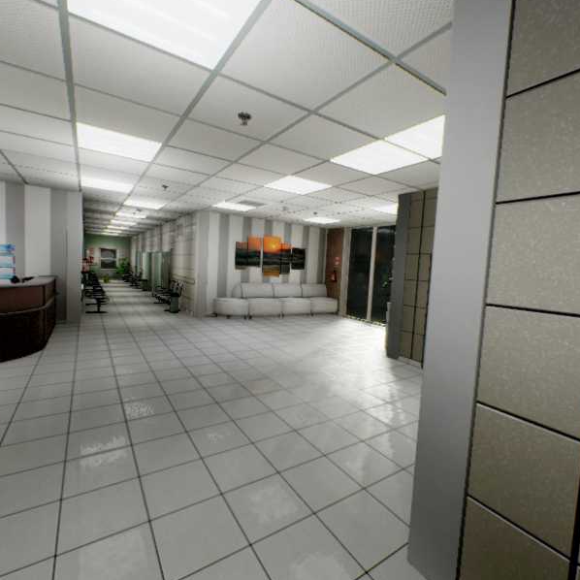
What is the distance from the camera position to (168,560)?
183cm

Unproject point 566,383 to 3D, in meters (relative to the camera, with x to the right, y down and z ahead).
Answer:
(1.15, 0.39, 1.28)

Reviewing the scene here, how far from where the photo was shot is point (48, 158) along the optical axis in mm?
5155

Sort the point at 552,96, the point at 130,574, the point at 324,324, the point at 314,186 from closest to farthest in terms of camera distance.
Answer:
the point at 552,96 → the point at 130,574 → the point at 314,186 → the point at 324,324

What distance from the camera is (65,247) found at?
307 inches

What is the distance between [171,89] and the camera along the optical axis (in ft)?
9.30

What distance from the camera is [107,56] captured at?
7.95 feet

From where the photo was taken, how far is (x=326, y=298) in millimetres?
11615

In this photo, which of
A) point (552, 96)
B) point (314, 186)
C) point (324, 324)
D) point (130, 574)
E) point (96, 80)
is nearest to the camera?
point (552, 96)

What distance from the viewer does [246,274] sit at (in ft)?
34.5

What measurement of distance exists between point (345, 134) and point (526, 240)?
269 cm

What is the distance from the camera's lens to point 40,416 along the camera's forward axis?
337 centimetres

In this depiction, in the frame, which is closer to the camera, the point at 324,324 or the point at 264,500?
the point at 264,500

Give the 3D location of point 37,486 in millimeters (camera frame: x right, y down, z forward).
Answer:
(-1892, 1471, 2367)

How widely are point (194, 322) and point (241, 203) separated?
12.0ft

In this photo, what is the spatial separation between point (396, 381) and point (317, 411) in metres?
1.79

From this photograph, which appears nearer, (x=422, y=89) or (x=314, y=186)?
(x=422, y=89)

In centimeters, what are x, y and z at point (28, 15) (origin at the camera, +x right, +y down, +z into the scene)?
(-171, -180, 205)

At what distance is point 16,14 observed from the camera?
205 cm

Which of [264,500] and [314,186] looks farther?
[314,186]

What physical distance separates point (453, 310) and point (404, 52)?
1876 mm

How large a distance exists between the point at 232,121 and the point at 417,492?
3692 millimetres

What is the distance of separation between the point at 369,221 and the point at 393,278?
4.03 metres
